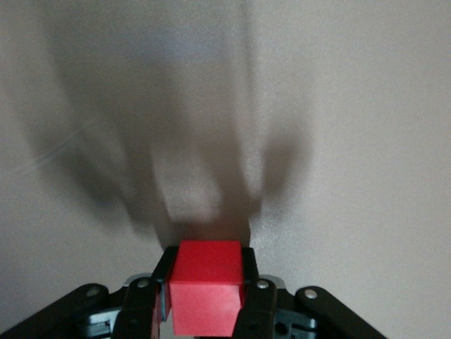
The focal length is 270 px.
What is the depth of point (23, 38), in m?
0.119
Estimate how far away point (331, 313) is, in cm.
9.8
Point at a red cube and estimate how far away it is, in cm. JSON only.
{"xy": [207, 279], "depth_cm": 12.4}
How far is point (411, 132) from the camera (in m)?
0.139
